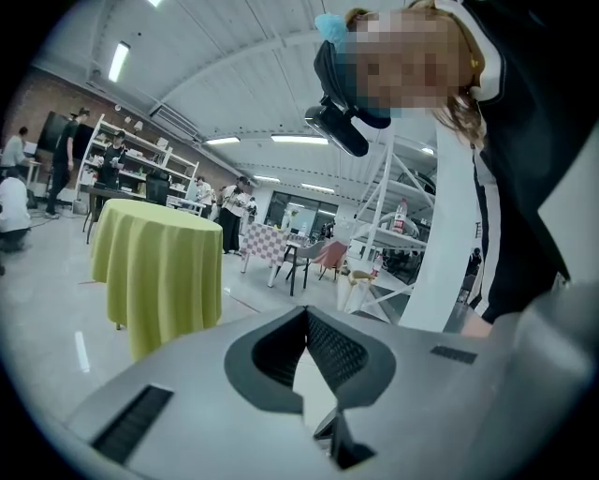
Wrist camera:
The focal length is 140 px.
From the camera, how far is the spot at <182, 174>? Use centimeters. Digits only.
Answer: 327
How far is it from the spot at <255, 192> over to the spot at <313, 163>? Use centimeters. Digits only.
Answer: 271
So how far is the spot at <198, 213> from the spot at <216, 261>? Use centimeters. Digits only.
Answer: 351
